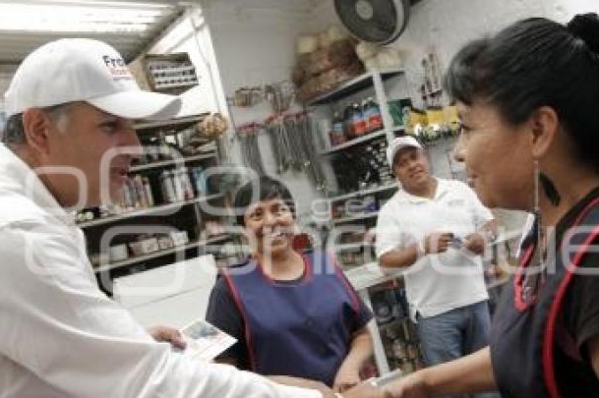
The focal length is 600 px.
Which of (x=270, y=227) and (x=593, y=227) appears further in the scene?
(x=270, y=227)

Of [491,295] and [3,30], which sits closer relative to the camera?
[491,295]

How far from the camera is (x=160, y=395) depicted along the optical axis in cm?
142

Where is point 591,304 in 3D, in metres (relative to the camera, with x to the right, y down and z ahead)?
(0.42, 0.15, 0.86)

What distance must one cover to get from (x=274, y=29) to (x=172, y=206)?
2.29 metres

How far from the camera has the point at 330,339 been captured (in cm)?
218

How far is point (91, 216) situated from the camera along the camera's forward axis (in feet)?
16.3

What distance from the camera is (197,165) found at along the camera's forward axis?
18.6ft

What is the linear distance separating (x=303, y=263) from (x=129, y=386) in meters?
1.09

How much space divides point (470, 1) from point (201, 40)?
2.50m

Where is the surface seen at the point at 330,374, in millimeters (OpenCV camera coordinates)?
(113, 635, 2139)

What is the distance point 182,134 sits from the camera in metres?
5.70

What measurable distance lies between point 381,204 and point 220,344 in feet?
12.9

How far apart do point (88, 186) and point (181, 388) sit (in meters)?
0.61

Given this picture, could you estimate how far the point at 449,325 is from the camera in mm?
3528

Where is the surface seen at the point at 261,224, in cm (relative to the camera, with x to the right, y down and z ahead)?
(-16, 10, 243)

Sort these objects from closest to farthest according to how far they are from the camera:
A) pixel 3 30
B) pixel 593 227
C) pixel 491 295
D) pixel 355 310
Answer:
pixel 593 227 → pixel 355 310 → pixel 491 295 → pixel 3 30

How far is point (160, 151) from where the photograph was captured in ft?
17.6

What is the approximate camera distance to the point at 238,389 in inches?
60.1

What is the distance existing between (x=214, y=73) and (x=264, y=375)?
13.7 feet

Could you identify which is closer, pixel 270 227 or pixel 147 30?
pixel 270 227

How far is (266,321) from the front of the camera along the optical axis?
2102 millimetres

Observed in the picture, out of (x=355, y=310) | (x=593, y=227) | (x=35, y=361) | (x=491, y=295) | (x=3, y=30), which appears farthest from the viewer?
(x=3, y=30)
